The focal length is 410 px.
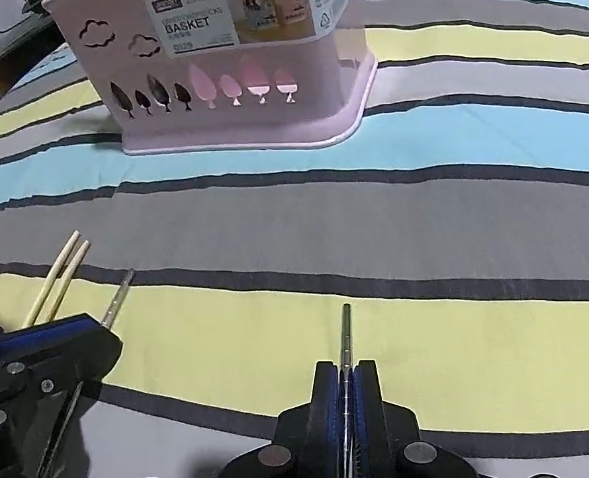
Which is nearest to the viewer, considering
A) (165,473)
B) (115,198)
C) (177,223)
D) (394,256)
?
(165,473)

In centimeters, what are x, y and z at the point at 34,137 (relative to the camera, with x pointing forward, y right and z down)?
(29.4, -22.7, -9.1)

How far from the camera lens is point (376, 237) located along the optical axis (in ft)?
0.486

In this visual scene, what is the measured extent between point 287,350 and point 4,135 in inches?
15.21

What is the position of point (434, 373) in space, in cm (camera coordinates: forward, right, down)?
(11.3, 4.2, 4.1)

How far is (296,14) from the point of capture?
14.1cm

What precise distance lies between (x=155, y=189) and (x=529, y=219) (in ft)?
0.563

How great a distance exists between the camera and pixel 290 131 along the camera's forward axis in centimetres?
18.9

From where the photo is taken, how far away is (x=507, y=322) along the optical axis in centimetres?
11.5

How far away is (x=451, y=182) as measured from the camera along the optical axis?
15.3 cm

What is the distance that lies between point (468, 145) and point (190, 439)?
0.160m

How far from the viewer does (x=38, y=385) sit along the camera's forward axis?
11.3 cm

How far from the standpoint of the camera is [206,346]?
0.460ft

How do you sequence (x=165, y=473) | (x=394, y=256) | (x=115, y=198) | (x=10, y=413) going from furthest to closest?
(x=115, y=198), (x=394, y=256), (x=165, y=473), (x=10, y=413)

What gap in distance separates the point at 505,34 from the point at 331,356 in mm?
234

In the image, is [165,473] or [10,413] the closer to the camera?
[10,413]

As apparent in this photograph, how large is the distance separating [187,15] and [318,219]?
10.4 cm

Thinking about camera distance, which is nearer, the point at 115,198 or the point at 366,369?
the point at 366,369

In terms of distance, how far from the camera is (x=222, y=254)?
163 millimetres

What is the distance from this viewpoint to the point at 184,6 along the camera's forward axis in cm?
14.6

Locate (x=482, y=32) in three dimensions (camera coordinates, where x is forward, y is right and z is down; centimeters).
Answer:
(22.4, 11.9, -14.0)

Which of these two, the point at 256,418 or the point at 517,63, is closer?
the point at 256,418

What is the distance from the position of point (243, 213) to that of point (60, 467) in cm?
13.2
